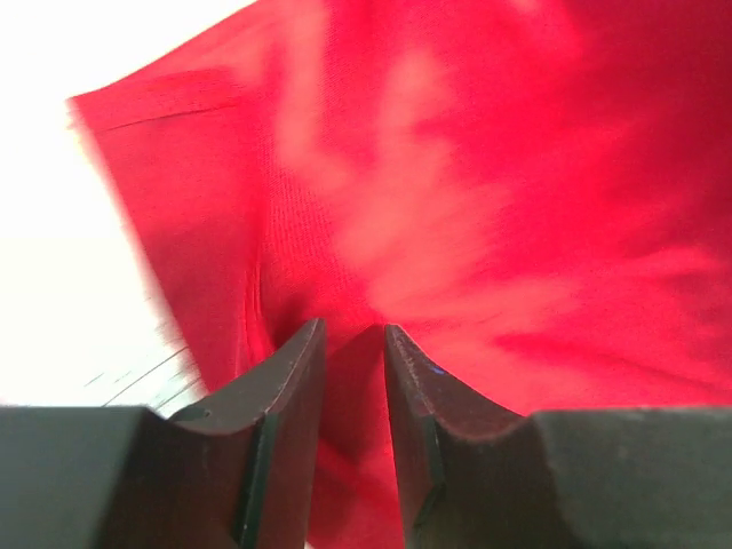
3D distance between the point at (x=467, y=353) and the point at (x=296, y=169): 90 mm
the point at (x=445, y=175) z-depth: 160 mm
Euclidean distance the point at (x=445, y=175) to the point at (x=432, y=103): 25 mm
